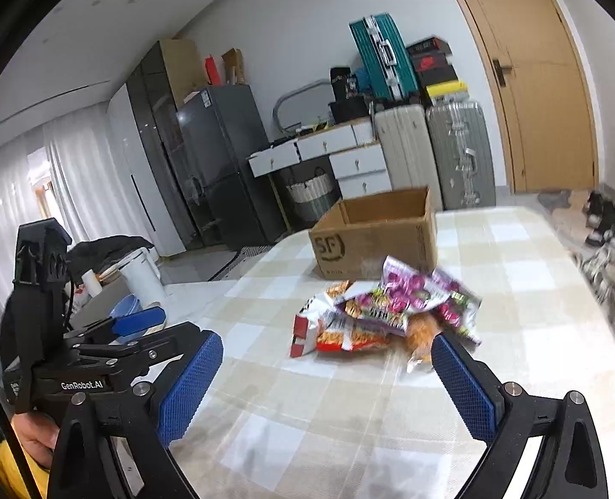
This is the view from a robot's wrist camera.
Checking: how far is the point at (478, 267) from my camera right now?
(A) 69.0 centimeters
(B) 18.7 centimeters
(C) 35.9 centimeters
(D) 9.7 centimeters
C
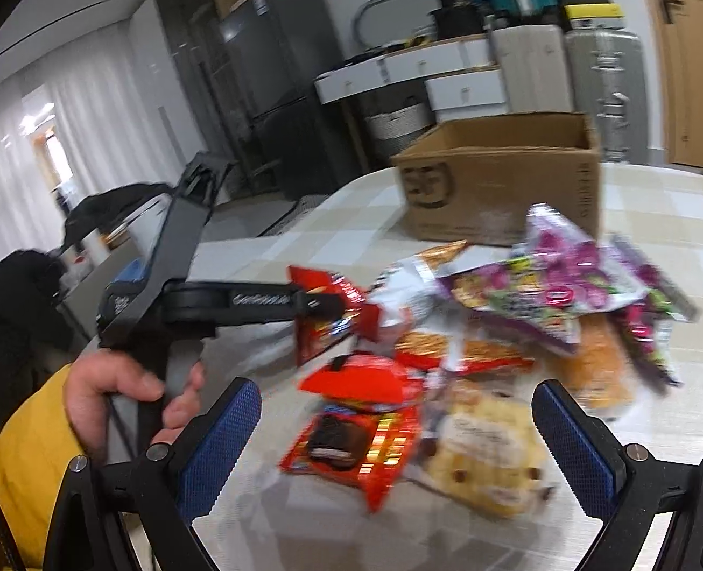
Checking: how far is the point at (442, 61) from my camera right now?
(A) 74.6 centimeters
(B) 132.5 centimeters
B
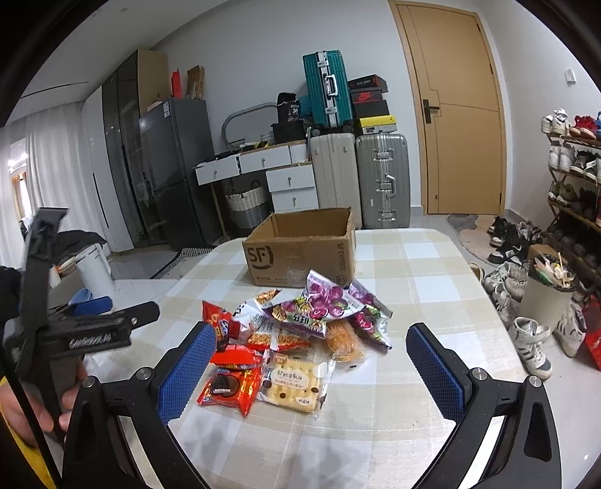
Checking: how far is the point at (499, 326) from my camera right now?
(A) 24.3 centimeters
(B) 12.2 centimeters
A
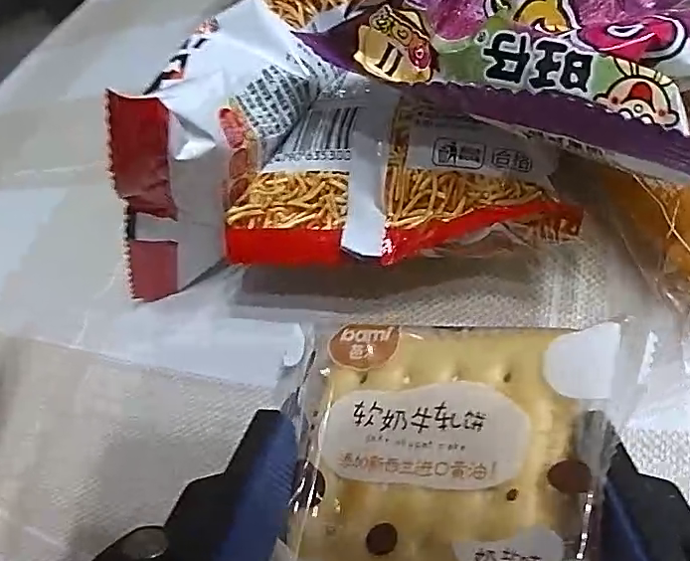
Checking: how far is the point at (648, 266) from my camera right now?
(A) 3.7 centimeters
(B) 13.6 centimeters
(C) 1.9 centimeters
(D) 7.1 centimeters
B
